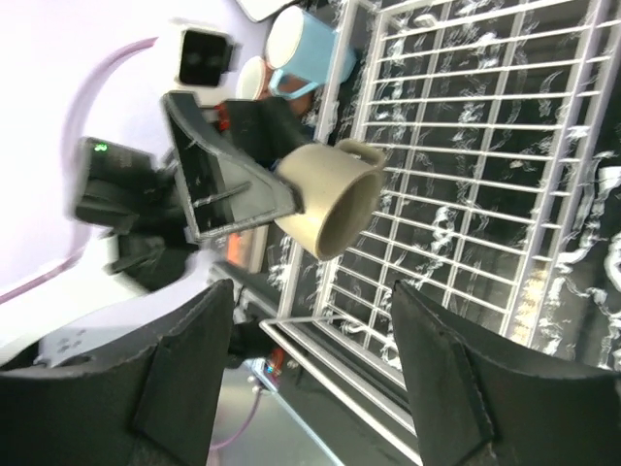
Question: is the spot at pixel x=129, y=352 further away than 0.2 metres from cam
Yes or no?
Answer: no

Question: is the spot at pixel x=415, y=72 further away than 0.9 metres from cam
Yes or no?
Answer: no

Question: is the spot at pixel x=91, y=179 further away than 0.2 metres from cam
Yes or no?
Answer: yes

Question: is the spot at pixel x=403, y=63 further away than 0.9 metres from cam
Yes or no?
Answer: no

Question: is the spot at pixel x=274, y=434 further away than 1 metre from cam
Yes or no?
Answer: no

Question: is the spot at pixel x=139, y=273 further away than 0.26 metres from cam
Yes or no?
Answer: yes

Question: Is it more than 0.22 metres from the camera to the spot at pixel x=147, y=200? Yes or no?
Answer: yes

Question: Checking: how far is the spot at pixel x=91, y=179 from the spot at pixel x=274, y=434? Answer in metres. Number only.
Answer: 0.532

